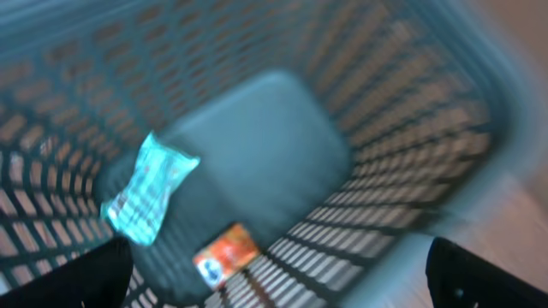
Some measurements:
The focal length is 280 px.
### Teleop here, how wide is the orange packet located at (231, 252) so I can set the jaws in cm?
Approximately 5.1 centimetres

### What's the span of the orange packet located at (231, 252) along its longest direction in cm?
Approximately 8.1 centimetres

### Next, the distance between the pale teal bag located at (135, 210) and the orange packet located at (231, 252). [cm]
Approximately 13.7 centimetres

